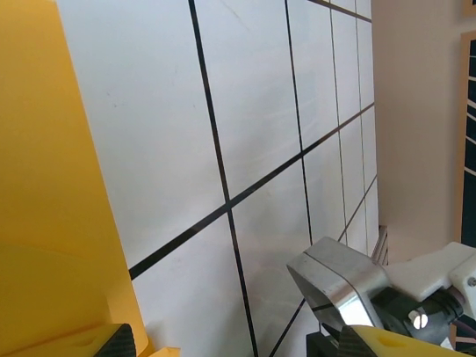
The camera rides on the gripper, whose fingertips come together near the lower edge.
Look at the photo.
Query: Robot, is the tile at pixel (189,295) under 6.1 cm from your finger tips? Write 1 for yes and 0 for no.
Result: 1
